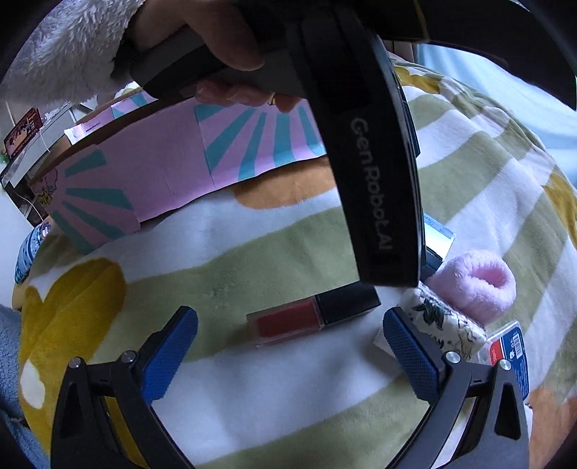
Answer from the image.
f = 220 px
The surface at <210, 250> and the surface at <341, 367> are 130mm apart.
Between the surface at <341, 367> and the surface at <442, 312>, the greater distance from the camera belongs to the surface at <341, 367>.
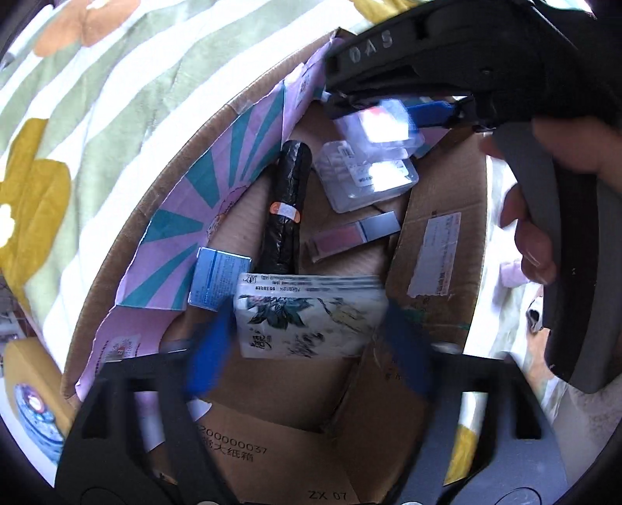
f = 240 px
The surface at <225, 222> and the surface at <184, 381> are 138mm apart.
Between the surface at <225, 222> and the surface at <419, 379>, the greater distance from the camera belongs to the surface at <225, 222>.
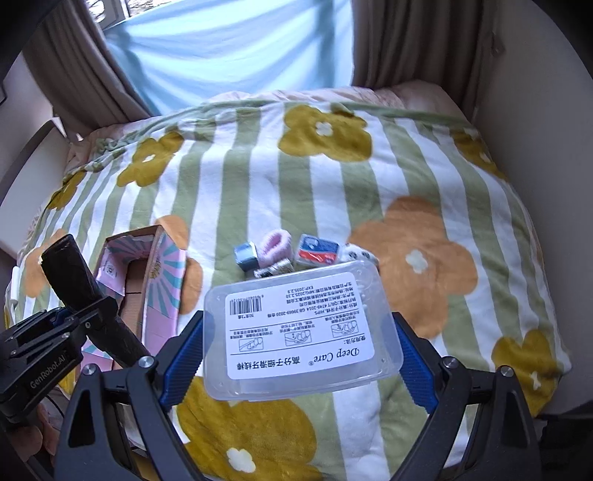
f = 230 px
The surface at <459, 95> and the surface at <373, 323> are 1095mm apart.
Between the surface at <459, 95> and the surface at <188, 399>, the greater distance from the camera belongs to the surface at <459, 95>.
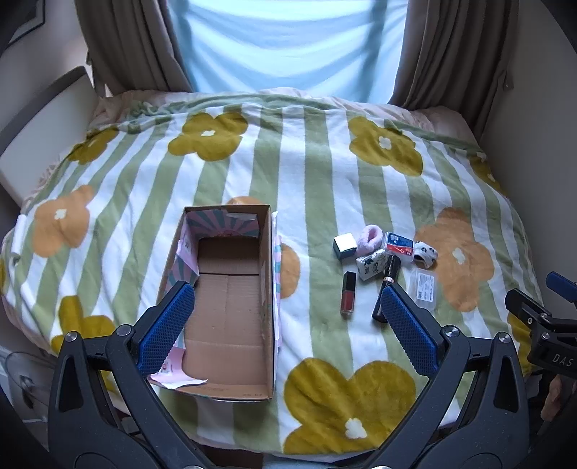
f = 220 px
The surface at <156, 265> and the surface at <233, 256> are 170mm apart.
Between the surface at <337, 34> and the surface at <156, 265>, the greater distance from the camera belongs to the surface at <337, 34>.
